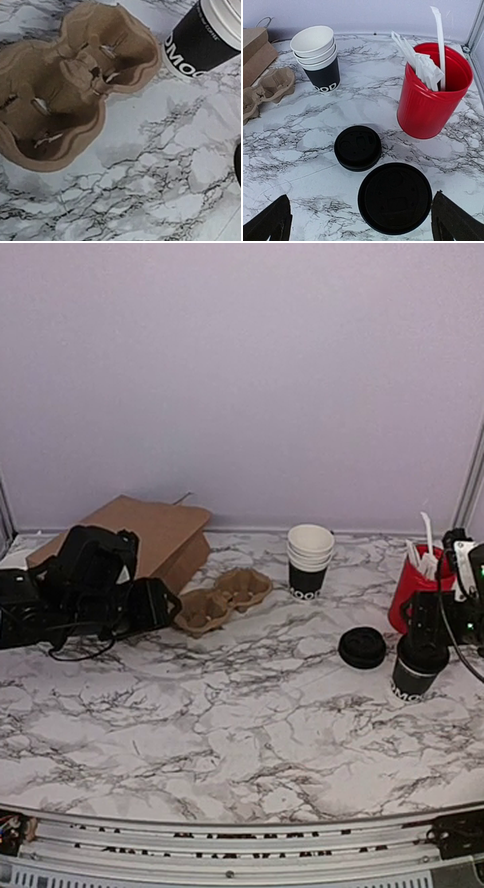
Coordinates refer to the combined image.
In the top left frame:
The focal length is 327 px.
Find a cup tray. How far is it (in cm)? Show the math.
Pixel: (60, 89)
Edges: (23, 41), (104, 121)
Apparent size = sqrt((104 - 23)^2 + (121 - 41)^2) = 114 px
Actual size ≈ 9.7 cm
Distance from the camera = focal length * actual size / apparent size = 327 * 9.7 / 114 = 27.8 cm
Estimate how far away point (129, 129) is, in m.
0.338
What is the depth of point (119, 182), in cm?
31.1
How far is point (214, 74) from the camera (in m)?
0.452
